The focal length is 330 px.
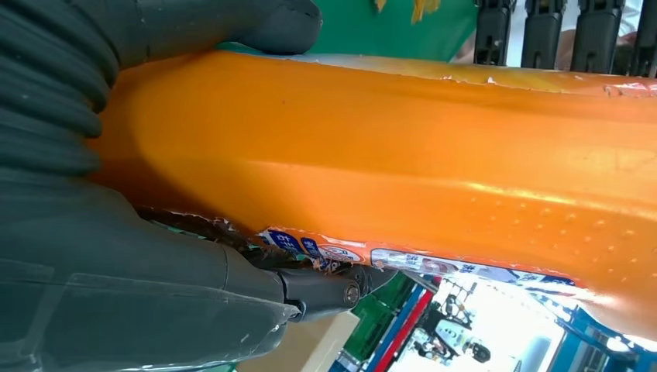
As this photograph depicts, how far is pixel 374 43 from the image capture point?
1.788 ft

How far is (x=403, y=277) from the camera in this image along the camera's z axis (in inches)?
87.07

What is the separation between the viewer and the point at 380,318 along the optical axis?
2.133 meters

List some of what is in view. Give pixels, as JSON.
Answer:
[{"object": "bottle", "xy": [434, 155]}]

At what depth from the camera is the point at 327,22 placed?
43.9 cm
